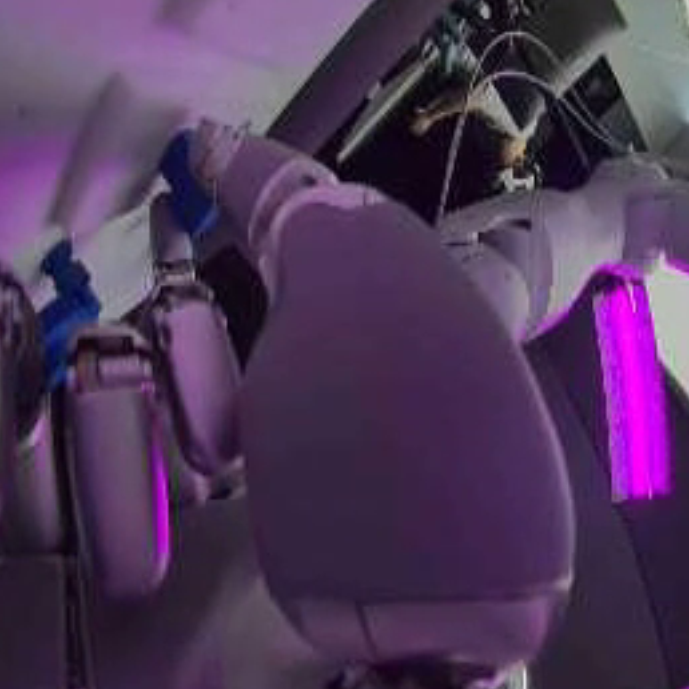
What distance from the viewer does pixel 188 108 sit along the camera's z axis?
0.104 m

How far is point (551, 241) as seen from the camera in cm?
28.0

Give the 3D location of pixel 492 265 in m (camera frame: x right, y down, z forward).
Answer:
(0.111, -0.043, 0.259)

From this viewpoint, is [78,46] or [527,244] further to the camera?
[527,244]

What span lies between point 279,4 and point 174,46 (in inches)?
1.60

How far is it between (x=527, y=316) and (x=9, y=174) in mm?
324

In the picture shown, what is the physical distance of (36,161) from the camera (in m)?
0.061

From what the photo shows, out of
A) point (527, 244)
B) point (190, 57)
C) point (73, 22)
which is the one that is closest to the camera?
point (73, 22)

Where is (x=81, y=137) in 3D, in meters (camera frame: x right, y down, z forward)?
(-0.067, -0.043, 0.070)

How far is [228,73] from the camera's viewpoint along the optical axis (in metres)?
0.109

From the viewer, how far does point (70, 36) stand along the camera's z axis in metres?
0.045

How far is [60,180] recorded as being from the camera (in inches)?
2.94

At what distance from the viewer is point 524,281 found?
275 mm

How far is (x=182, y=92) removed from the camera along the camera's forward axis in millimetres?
94

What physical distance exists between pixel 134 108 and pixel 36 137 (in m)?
0.031

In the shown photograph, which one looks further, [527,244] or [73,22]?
[527,244]

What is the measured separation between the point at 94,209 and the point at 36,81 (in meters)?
0.056

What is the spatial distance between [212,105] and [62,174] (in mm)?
63

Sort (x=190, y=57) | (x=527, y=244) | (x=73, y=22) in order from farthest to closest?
1. (x=527, y=244)
2. (x=190, y=57)
3. (x=73, y=22)

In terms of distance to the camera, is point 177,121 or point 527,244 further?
point 527,244

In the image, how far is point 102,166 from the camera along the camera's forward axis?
0.276 feet

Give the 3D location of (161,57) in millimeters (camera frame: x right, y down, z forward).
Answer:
(-46, -61, 74)

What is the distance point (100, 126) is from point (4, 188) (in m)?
0.029
